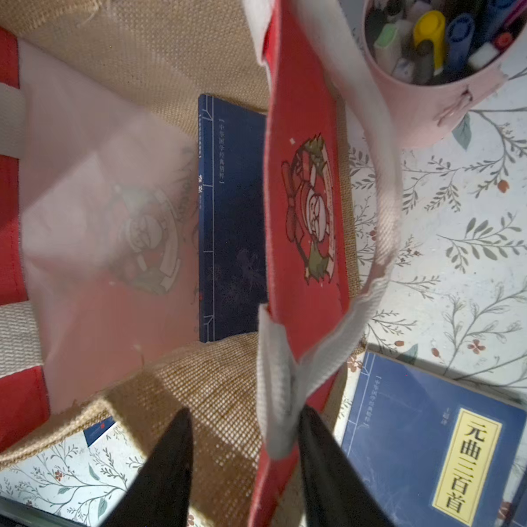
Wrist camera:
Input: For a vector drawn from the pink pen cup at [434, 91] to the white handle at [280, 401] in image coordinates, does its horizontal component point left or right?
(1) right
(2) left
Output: 2
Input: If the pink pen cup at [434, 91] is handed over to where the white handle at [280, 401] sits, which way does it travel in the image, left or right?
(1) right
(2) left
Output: 2
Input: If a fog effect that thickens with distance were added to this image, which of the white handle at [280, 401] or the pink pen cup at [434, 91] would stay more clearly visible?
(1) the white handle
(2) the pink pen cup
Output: 1
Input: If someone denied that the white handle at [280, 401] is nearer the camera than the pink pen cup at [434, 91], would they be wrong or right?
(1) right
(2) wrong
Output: 2
